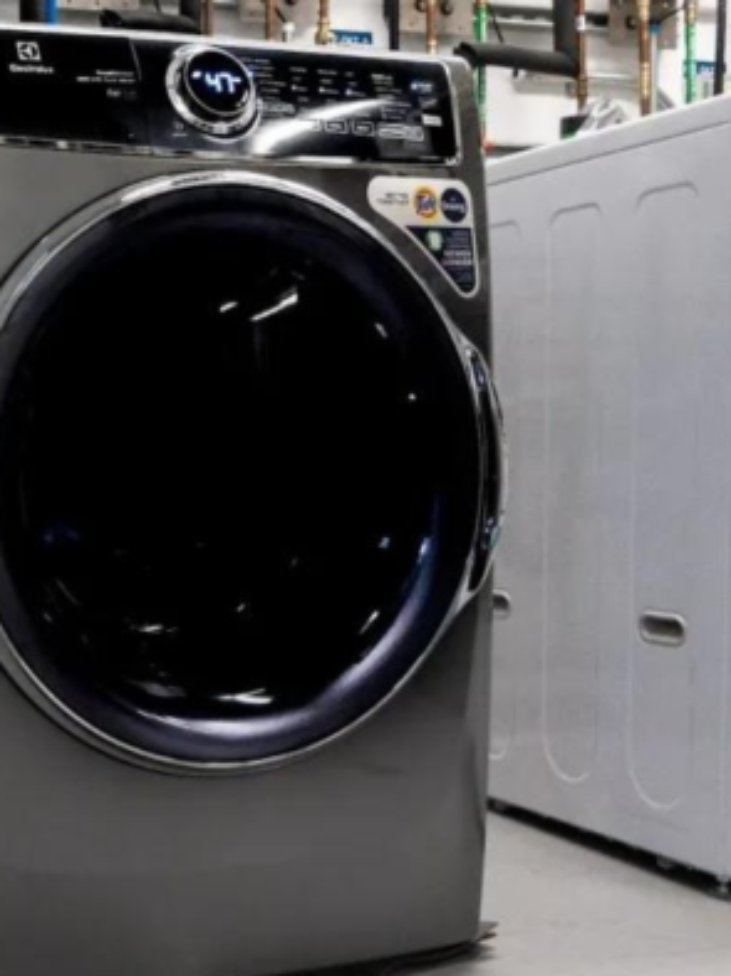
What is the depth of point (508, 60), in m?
2.896
